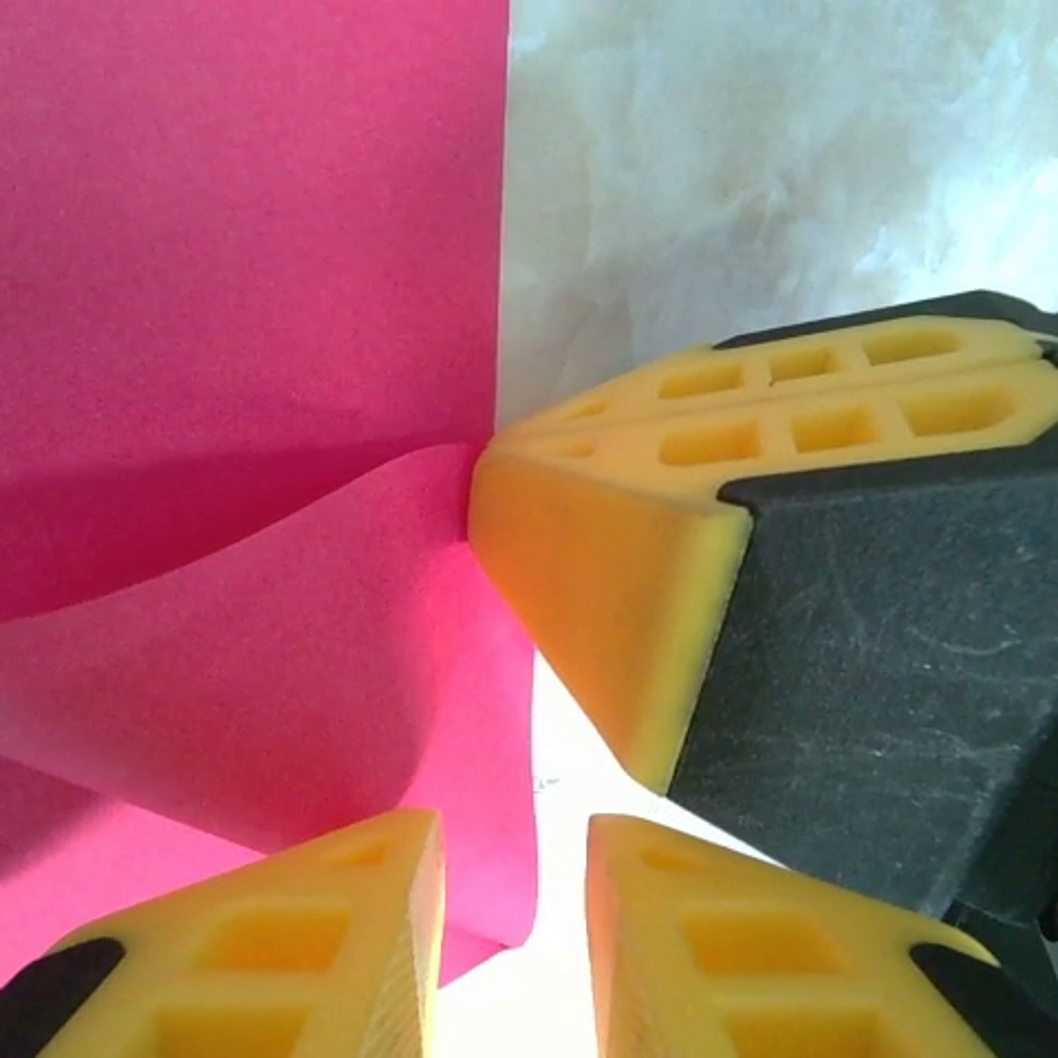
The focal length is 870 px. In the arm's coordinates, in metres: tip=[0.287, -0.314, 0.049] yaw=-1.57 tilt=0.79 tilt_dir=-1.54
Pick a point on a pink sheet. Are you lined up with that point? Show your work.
Pink sheet: at (153, 245)
Where the gripper would land, going straight down: (355, 730)
Offset right in the picture ≈ -0.015 m
Offset up in the picture ≈ 0.061 m
Picture right, in the arm's axes = (cos(yaw), sin(yaw)) = (cos(-1.57), sin(-1.57)) = (0.001, -1.000)
Picture up, in the arm's axes = (-sin(yaw), cos(yaw)) = (1.000, 0.001)
Move = offset right × picture right + offset up × picture up = -0.015 × (0.001, -1.000) + 0.061 × (1.000, 0.001) = (0.061, 0.015) m
Goal = tip + move = (0.287, -0.314) + (0.061, 0.015) = (0.348, -0.299) m
Length of the move = √(0.061² + 0.015²) = 0.063 m
Lined up (within 0.02 m)? 0.063 ≥ 0.02, so no
